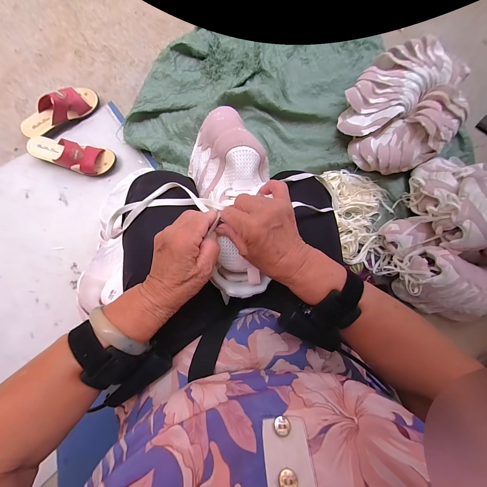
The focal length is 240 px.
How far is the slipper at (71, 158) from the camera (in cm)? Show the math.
Edge pixels: (26, 145), (113, 166)
Physical size across the line of sight ≈ 25.5 cm
Size in pixels = √((113 - 26)² + (166 - 145)²) = 89 px
Distance = focal length × physical size / size in pixels = 240 × 25.5 / 89 = 68.8 cm
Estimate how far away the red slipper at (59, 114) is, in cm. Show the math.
Edge pixels: (20, 128), (97, 94)
Physical size across the line of sight ≈ 24.8 cm
Size in pixels = √((97 - 20)² + (128 - 94)²) = 84 px
Distance = focal length × physical size / size in pixels = 240 × 24.8 / 84 = 70.9 cm
